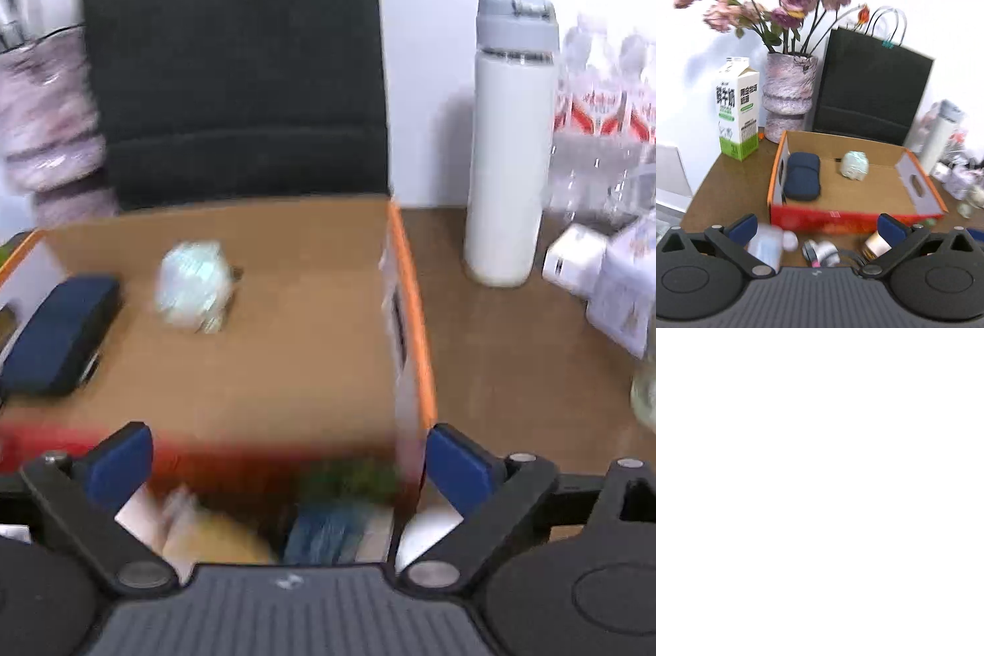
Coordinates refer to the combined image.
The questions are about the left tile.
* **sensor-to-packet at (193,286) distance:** 35.1 cm
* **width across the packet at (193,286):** 5.9 cm
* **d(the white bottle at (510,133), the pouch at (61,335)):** 36.5 cm
